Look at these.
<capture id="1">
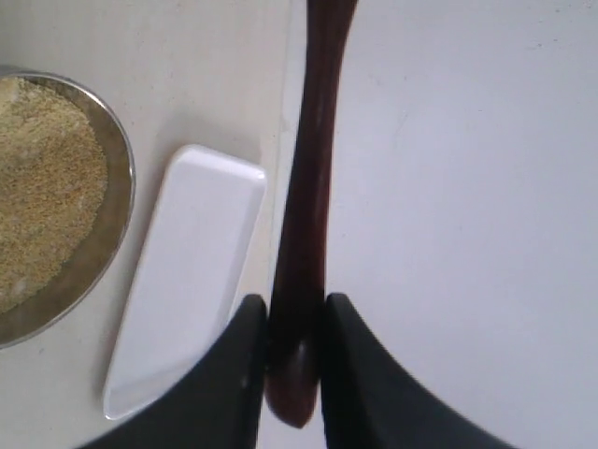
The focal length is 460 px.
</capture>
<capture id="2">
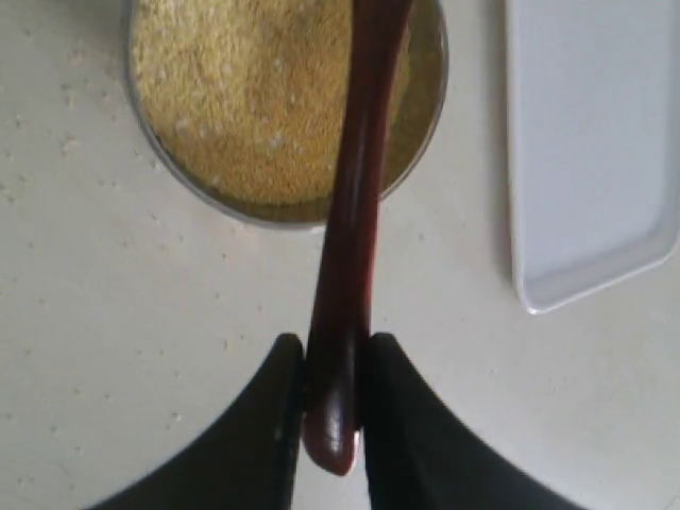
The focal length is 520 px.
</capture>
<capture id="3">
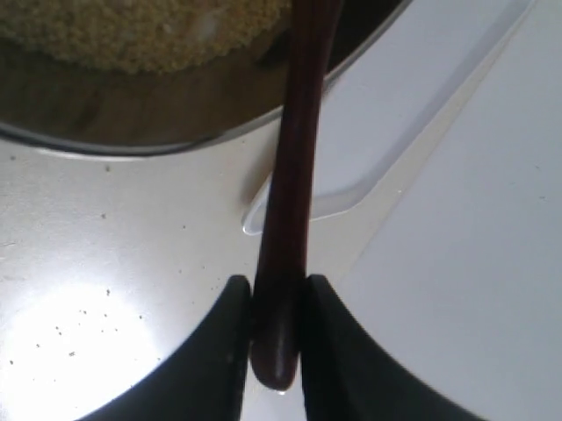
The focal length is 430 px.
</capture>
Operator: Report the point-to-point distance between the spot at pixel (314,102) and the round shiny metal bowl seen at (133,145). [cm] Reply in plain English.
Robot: The real-world distance between the spot at pixel (314,102) and the round shiny metal bowl seen at (133,145) is approximately 4.3cm.
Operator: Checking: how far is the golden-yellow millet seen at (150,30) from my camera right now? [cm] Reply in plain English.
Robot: Along the camera's viewing axis, the golden-yellow millet seen at (150,30) is 10.1cm out.
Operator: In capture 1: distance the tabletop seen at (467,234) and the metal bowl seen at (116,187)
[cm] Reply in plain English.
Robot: Measured point to point, the tabletop seen at (467,234) and the metal bowl seen at (116,187) are 38.9cm apart.
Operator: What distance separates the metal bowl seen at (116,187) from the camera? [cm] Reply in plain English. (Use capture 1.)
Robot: Looking through the camera, the metal bowl seen at (116,187) is about 27.4cm away.
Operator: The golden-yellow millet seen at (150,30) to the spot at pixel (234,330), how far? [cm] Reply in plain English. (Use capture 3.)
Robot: Measured in 3D, the distance from the golden-yellow millet seen at (150,30) to the spot at pixel (234,330) is 7.0cm.
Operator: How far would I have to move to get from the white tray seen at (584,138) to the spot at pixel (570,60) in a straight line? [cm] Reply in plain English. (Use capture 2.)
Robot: The estimated distance from the spot at pixel (570,60) to the white tray seen at (584,138) is 6.0cm.
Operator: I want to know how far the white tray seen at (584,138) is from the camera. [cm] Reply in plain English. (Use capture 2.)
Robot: In camera coordinates, the white tray seen at (584,138) has a depth of 39.0cm.
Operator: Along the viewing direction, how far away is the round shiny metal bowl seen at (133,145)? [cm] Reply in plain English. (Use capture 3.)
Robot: The distance from the camera to the round shiny metal bowl seen at (133,145) is 9.4cm.
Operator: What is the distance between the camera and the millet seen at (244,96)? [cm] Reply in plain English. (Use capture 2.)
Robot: Looking through the camera, the millet seen at (244,96) is about 22.4cm away.
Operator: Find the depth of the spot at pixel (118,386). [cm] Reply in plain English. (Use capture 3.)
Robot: Seen from the camera, the spot at pixel (118,386) lies at a depth of 41.0cm.
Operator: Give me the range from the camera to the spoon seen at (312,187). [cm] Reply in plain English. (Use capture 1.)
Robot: Along the camera's viewing axis, the spoon seen at (312,187) is 11.2cm out.
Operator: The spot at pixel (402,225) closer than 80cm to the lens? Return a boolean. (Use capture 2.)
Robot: true
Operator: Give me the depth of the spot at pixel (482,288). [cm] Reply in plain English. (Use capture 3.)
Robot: The picture puts the spot at pixel (482,288) at a depth of 55.0cm.
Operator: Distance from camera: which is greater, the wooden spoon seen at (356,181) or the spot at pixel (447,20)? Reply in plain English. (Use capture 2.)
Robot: Out of the wooden spoon seen at (356,181) and the spot at pixel (447,20), the one further from the camera is the spot at pixel (447,20).
